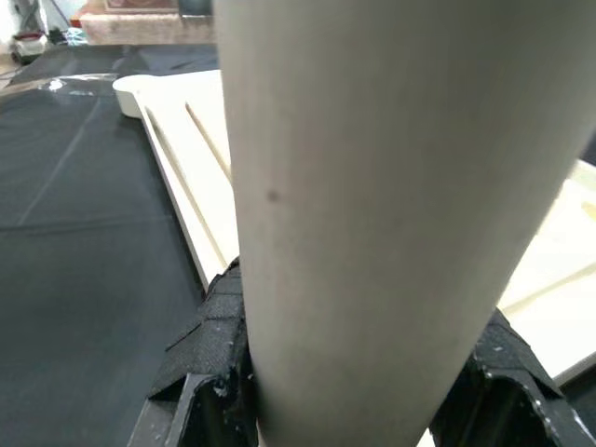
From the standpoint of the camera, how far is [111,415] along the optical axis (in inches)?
7.79

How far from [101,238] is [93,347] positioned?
0.342 ft

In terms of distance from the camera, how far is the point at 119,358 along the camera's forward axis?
223 mm

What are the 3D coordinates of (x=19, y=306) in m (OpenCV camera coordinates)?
(-0.185, 0.056, 0.251)

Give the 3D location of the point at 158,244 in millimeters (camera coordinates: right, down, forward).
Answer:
(-111, 18, 302)

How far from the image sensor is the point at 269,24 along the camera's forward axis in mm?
43

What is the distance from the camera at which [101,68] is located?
0.618 m

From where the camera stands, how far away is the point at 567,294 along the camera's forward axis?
230 mm

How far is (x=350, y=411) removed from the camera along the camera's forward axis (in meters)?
0.059

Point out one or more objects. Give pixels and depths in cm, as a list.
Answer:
- leg (372, 185): 4.7 cm

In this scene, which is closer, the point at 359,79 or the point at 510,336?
the point at 359,79

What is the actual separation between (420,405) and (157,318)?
0.218 meters

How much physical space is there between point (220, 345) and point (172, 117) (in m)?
0.400

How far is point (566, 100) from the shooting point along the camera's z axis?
42 mm

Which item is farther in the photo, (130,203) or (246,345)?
(130,203)

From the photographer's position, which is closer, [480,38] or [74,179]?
[480,38]

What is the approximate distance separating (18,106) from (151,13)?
616 mm

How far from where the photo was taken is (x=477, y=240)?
0.050 meters
